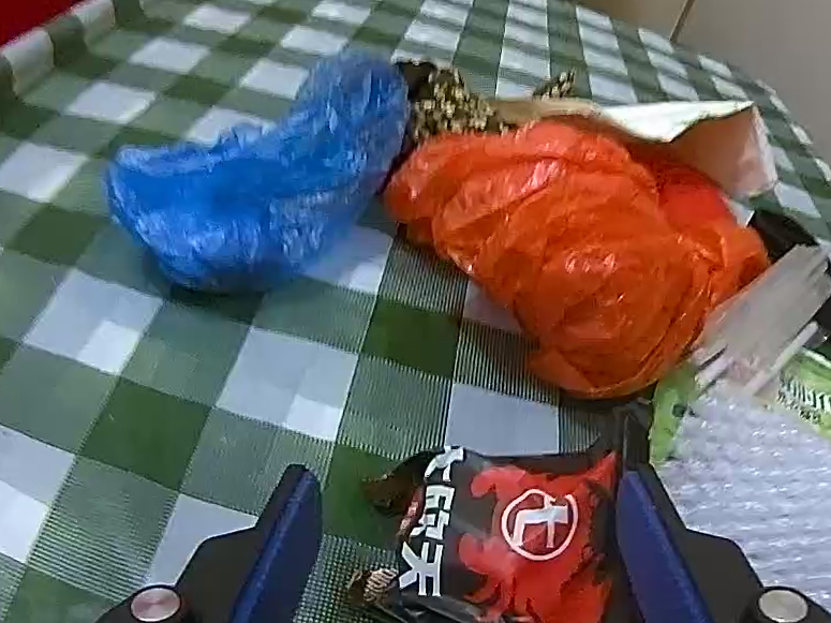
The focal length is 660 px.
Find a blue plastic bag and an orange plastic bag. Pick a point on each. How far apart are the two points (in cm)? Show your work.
Blue plastic bag: at (236, 213), depth: about 18.1 cm
Orange plastic bag: at (564, 228), depth: about 16.6 cm
Difference in the image plane: about 9.2 cm
Depth difference = 18.1 - 16.6 = 1.5 cm
Distance = sqrt(difference in the image plane^2 + depth difference^2) = sqrt(9.2^2 + 1.5^2) = 9.3 cm
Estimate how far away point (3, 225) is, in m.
0.176
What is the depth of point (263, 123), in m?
0.260
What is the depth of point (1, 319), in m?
0.152
